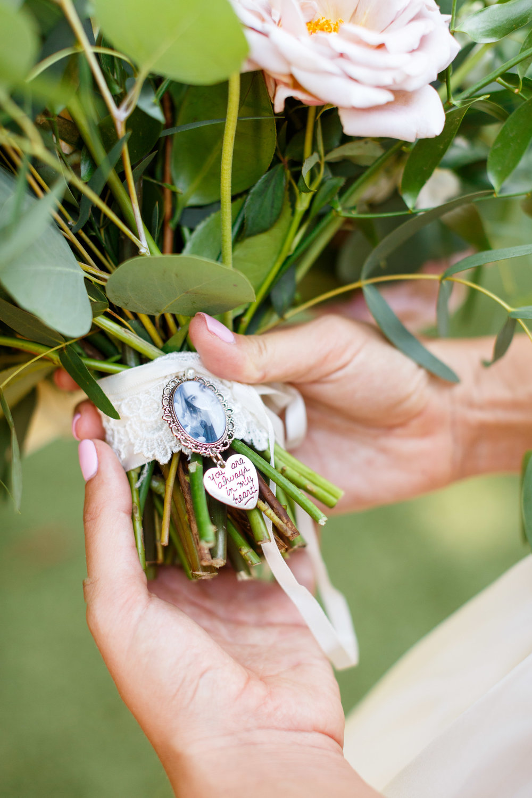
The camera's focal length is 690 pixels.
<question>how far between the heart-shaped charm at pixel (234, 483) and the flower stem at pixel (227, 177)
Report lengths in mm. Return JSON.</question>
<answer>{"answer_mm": 93}</answer>
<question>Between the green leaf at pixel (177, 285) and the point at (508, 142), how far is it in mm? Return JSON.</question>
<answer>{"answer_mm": 119}</answer>
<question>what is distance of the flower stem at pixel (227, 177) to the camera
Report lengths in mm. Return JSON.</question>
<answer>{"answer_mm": 184}</answer>
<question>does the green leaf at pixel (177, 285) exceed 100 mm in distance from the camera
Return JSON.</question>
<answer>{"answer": true}</answer>
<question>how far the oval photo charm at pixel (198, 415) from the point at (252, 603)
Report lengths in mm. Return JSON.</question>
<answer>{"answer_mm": 105}</answer>
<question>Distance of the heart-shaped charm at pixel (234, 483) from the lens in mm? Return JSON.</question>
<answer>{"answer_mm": 220}</answer>
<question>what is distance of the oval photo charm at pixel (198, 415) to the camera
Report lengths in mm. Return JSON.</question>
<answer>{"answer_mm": 224}</answer>
